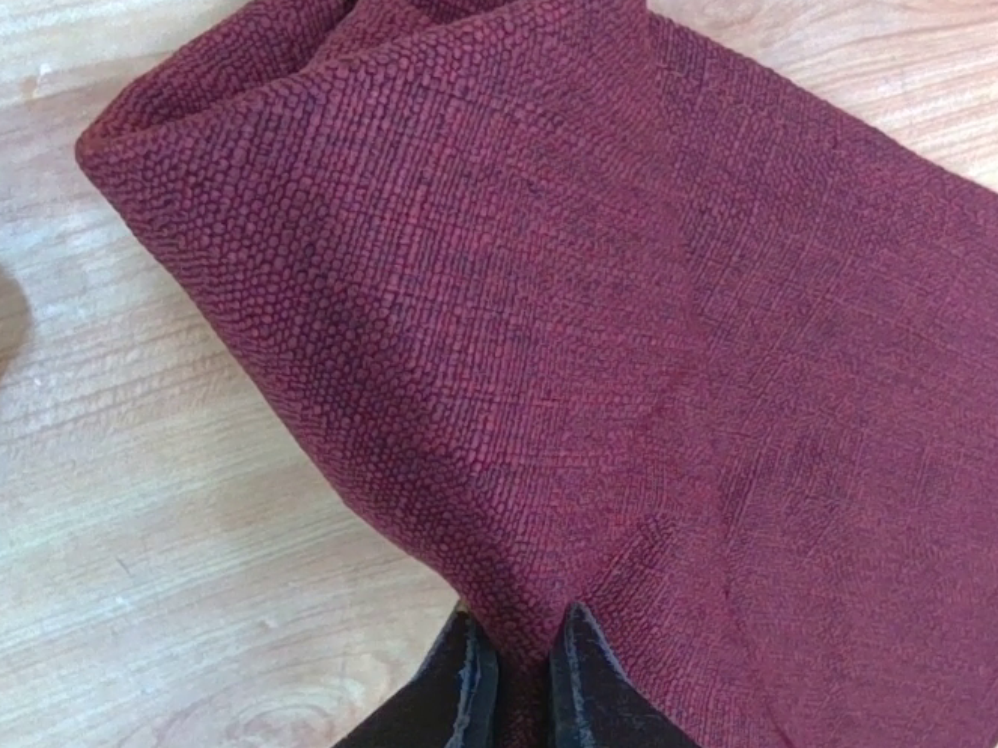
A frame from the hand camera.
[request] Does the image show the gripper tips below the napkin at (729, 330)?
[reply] Yes.
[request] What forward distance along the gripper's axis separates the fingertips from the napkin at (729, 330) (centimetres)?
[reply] Approx. 4.9cm.
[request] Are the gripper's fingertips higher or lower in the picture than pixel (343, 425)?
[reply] The gripper's fingertips are lower in the picture.
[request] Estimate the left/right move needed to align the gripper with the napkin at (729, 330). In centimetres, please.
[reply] I'd say 3.4cm right.
